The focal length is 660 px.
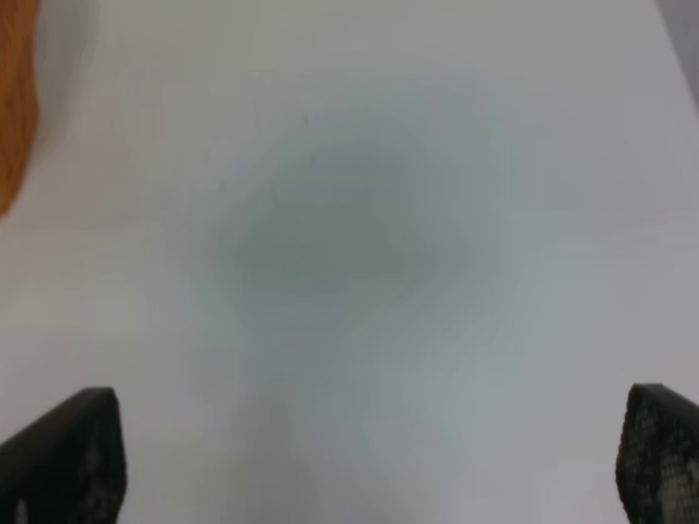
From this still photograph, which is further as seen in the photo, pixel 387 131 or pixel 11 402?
pixel 387 131

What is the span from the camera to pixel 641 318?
1.311ft

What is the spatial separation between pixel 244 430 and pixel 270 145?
195mm

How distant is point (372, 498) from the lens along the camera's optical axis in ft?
1.122

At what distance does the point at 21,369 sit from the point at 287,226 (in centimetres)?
17.2

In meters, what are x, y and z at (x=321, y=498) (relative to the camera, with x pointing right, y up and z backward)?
(-0.015, -0.120, -0.341)

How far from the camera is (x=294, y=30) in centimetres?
50.9

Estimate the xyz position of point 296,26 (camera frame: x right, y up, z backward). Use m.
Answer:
(-0.042, 0.181, -0.512)

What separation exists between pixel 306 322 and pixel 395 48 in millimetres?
235

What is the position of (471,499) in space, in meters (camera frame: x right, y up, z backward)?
(0.061, -0.121, -0.344)

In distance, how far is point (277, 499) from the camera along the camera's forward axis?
0.341 meters

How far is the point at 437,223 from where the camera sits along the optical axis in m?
0.428

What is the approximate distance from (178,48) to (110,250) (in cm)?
17.4

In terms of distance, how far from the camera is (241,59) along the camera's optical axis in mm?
493

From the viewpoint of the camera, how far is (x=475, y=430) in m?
0.362

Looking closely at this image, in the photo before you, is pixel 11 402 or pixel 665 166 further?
pixel 665 166

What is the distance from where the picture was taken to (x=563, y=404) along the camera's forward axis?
1.216ft

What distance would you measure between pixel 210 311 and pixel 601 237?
0.249 metres

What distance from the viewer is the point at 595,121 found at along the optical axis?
1.556 ft

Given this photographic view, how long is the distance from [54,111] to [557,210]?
0.346 metres
